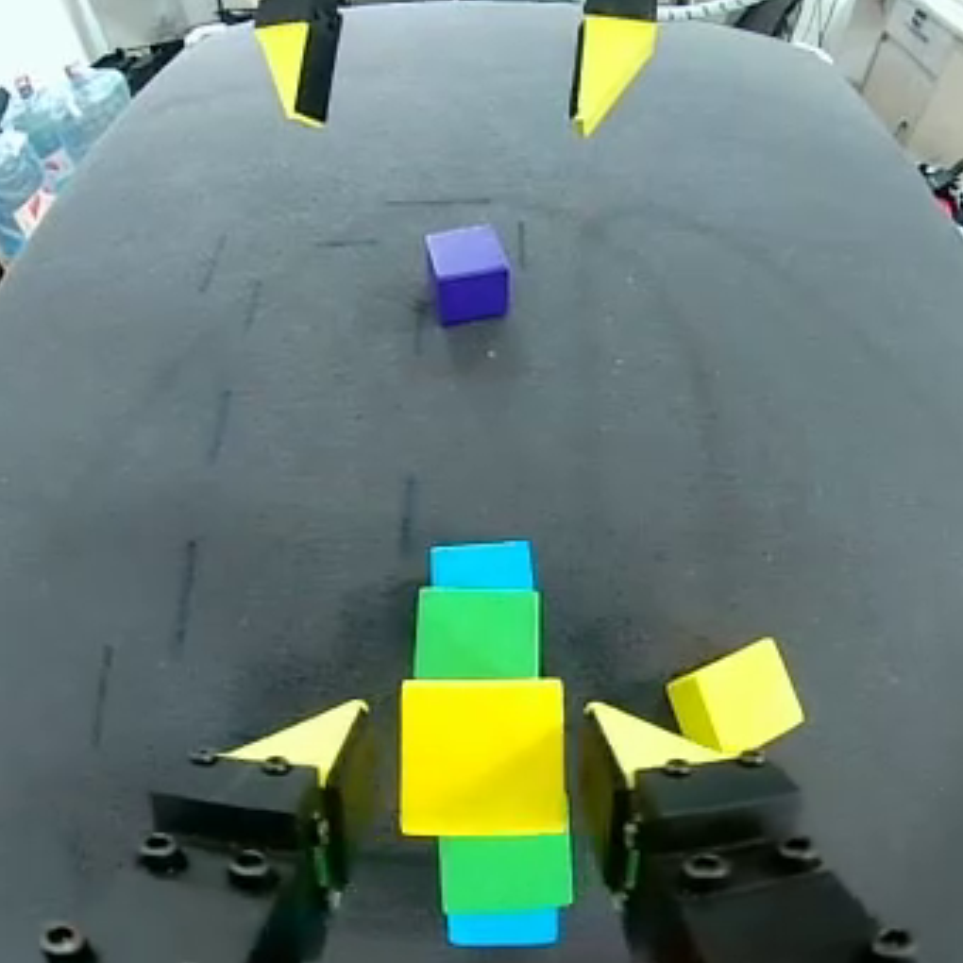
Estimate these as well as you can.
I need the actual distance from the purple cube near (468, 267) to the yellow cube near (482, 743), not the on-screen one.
About 189 millimeters.
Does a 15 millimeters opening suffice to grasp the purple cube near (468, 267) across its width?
No.
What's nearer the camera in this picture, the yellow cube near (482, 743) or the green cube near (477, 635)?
The yellow cube.
